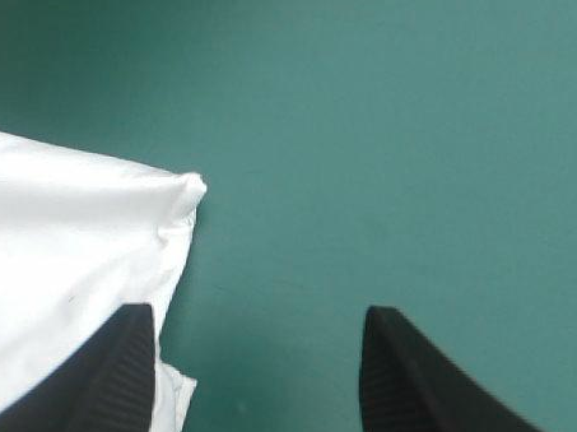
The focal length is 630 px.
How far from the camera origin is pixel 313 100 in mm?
306

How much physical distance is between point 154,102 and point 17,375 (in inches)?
5.30

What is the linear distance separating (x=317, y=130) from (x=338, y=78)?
0.096 ft

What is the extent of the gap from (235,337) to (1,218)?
4.55 inches

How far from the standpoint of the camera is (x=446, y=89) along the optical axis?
315mm

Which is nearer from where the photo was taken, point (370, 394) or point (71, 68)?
point (370, 394)

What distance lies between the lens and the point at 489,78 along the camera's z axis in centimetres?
31.9

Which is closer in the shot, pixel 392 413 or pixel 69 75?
pixel 392 413

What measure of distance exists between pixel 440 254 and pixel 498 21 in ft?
0.411

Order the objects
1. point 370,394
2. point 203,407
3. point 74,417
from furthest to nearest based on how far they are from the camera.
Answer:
point 203,407, point 370,394, point 74,417

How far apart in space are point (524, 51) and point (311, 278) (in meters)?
0.159

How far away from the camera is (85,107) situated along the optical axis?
291 mm

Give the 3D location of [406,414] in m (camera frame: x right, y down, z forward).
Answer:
(0.017, 0.029, 0.095)

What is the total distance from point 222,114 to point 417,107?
0.314 ft

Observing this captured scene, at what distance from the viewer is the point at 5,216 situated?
0.273 m

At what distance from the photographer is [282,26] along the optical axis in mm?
310

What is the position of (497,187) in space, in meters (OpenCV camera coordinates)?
(0.100, -0.014, 0.310)

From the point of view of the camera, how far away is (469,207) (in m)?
0.306

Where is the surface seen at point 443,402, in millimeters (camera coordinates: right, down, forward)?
(21, 25, 88)

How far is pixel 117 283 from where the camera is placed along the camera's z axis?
0.901ft

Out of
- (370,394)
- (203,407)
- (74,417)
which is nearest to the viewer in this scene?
(74,417)

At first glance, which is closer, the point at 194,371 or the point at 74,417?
the point at 74,417

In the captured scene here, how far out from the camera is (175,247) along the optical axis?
0.919 feet
